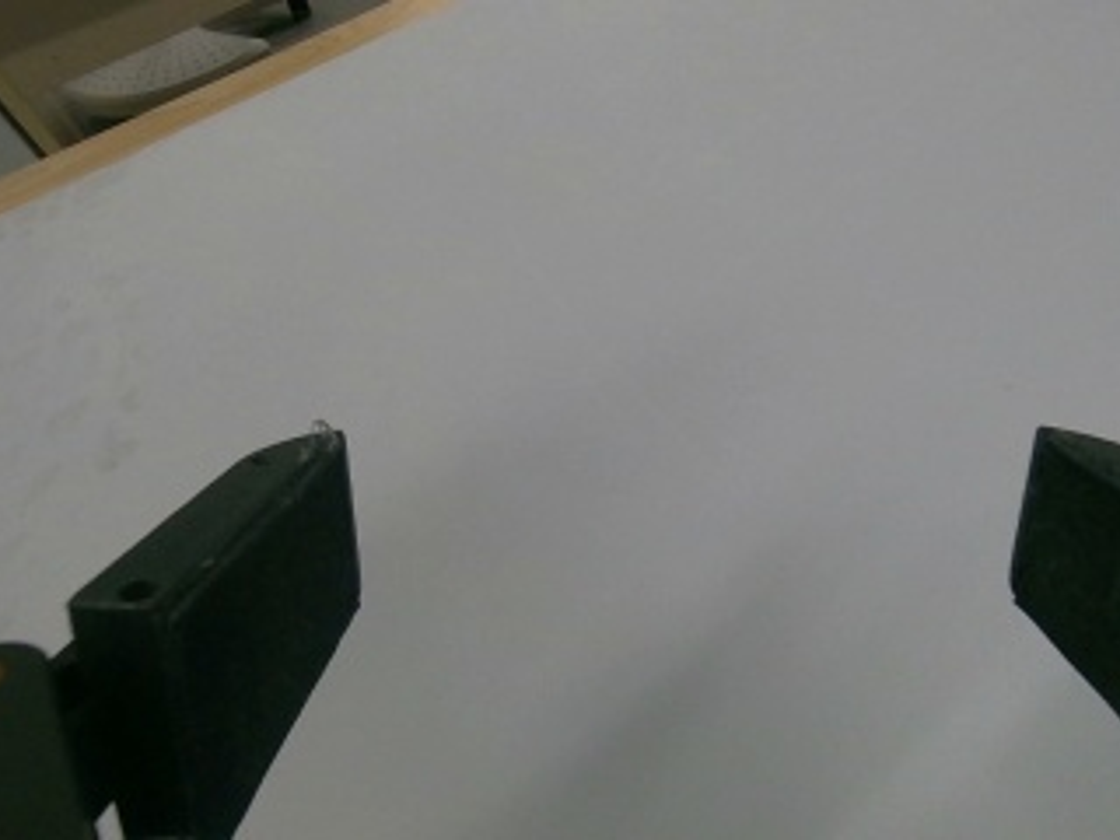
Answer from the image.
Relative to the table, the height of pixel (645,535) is 0 millimetres.
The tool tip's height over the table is 65 millimetres.
